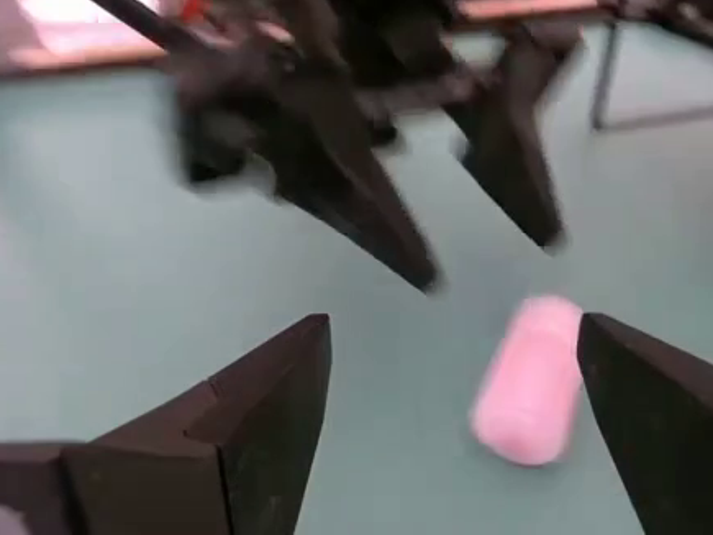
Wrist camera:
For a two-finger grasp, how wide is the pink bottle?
0.032 metres

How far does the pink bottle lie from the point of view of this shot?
0.181 metres

